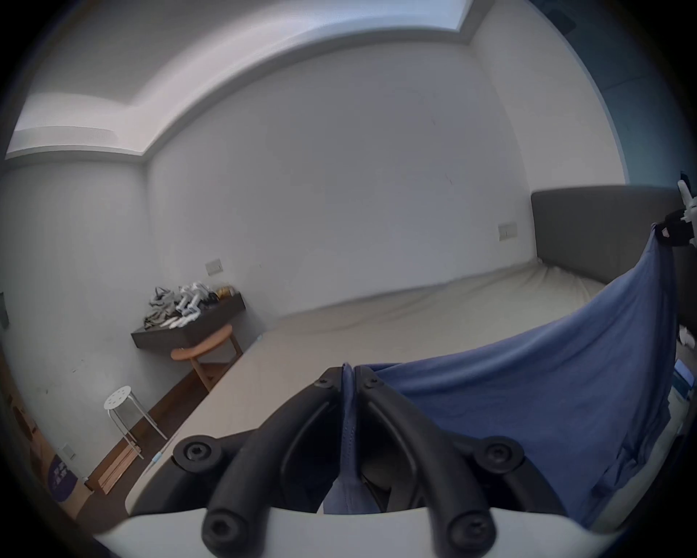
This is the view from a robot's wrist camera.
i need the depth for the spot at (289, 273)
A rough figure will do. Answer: 4 ft
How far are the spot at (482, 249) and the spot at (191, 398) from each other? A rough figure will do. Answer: 9 ft
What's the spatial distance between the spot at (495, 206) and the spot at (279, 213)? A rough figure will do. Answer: 5 ft
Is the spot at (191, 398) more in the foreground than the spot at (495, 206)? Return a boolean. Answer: false
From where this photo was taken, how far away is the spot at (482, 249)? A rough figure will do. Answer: 4 ft
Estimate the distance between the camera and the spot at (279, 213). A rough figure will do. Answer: 4 ft
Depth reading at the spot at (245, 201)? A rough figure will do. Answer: 4 ft
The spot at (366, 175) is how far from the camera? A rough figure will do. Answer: 4 ft
